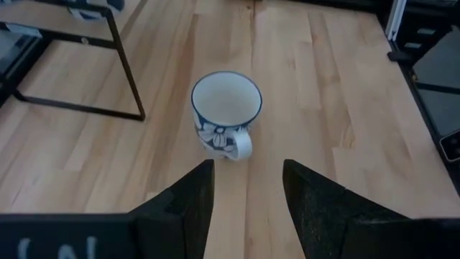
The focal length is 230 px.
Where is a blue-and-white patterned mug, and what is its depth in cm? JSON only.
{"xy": [226, 93], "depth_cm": 29.7}
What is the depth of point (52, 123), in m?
0.35
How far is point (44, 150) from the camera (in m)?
0.33
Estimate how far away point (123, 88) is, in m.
0.40
